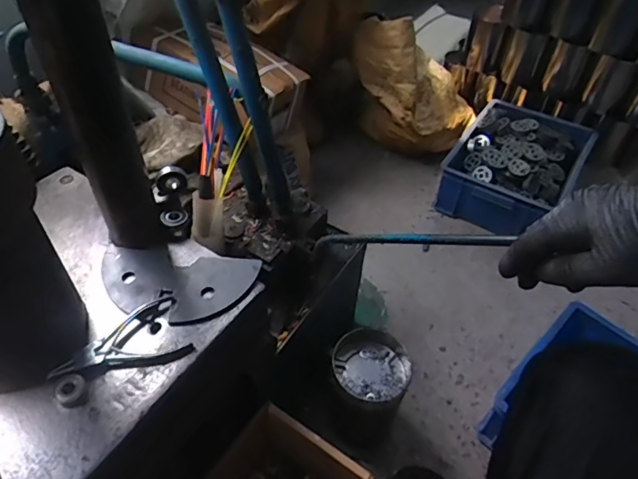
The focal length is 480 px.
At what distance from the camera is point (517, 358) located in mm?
1056

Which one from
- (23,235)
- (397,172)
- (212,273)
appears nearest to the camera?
(23,235)

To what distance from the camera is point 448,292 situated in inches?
45.53

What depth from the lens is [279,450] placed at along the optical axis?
0.831 metres

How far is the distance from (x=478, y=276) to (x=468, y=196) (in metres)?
0.223

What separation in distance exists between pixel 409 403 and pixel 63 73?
836 millimetres

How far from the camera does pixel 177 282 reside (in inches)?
22.48

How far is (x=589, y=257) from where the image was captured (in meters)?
0.368

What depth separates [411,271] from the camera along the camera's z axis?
3.900 ft

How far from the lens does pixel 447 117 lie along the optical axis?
57.13 inches

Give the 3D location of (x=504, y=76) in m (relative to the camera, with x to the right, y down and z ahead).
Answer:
(0.623, -0.548, 1.619)

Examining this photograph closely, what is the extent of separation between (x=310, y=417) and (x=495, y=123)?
958mm

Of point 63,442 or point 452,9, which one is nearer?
point 63,442

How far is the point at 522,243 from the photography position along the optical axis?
409mm

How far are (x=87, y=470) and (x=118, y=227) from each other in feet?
0.895

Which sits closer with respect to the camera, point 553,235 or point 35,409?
point 553,235

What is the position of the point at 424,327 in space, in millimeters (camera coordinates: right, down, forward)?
(235, 197, 1096)

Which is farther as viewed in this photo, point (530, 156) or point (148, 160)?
point (530, 156)

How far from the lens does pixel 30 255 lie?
0.428m

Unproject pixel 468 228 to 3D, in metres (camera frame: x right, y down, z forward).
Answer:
(0.400, -0.030, 1.300)

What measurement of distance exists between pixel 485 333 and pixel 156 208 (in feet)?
2.587

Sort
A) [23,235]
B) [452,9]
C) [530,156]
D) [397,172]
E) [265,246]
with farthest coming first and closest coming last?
[452,9], [397,172], [530,156], [265,246], [23,235]

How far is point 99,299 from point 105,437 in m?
0.161
